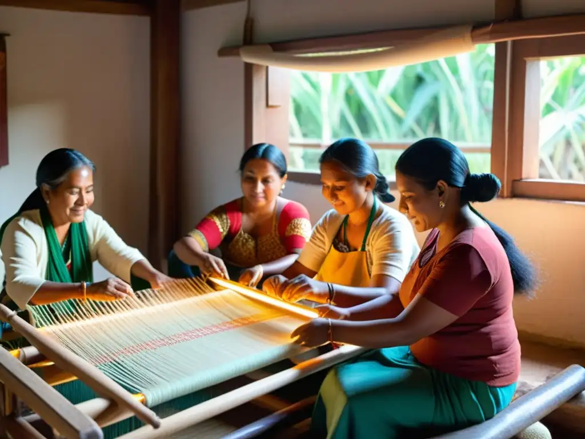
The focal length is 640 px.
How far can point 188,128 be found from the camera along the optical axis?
4359mm

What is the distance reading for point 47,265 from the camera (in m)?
2.42

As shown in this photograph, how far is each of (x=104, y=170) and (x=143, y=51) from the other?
838 millimetres

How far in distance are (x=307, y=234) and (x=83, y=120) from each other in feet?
6.53

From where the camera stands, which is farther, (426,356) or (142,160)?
(142,160)

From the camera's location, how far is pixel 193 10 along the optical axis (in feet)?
13.8

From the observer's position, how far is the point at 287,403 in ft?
8.19

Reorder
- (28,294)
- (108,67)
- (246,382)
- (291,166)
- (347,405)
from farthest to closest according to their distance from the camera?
(291,166) > (108,67) > (246,382) > (28,294) > (347,405)

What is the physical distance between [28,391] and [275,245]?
5.39 feet

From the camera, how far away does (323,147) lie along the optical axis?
476 cm

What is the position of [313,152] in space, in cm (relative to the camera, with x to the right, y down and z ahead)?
(19, -61, 579)

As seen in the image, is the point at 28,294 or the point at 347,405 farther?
the point at 28,294

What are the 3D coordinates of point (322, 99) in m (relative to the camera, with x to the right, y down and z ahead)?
(0.24, -0.98, 5.21)

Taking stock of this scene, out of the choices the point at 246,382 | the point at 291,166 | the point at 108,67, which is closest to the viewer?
the point at 246,382

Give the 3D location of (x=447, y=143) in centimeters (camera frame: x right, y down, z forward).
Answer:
(40, -19, 165)

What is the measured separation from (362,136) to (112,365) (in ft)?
13.7

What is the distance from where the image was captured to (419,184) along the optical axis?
1.65 meters

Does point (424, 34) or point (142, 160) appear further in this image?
point (142, 160)

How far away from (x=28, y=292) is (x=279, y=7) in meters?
2.22

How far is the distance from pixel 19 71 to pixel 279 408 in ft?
8.57

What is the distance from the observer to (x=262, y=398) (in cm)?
257

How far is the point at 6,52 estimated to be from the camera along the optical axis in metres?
3.73

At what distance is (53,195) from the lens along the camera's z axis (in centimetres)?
240
